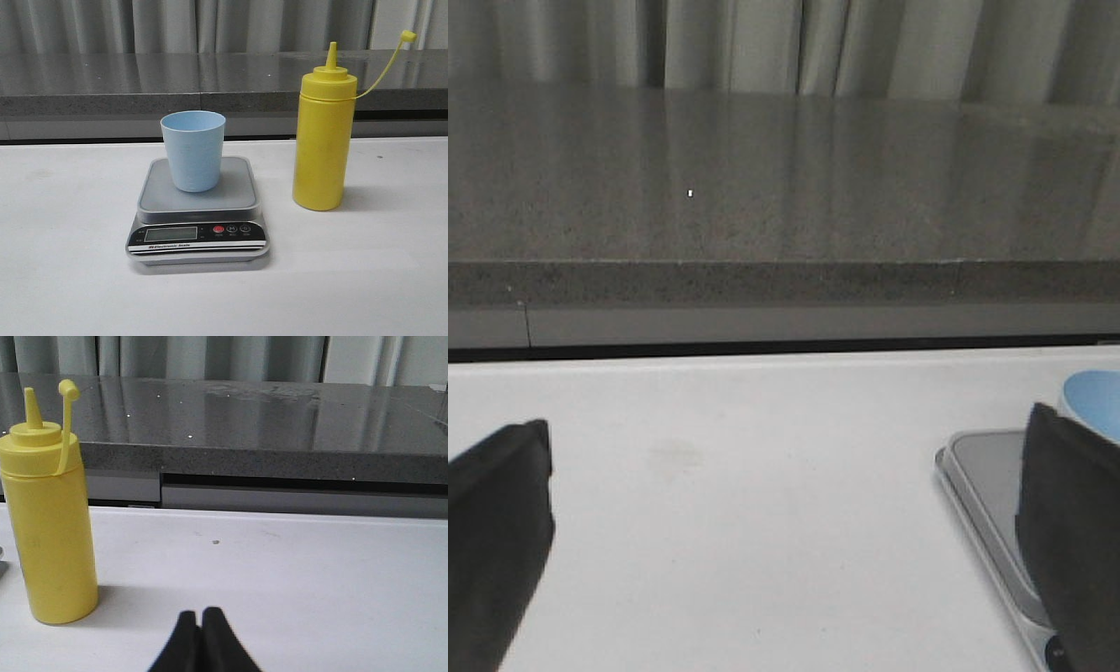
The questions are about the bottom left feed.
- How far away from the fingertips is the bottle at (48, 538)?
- 24.8 cm.
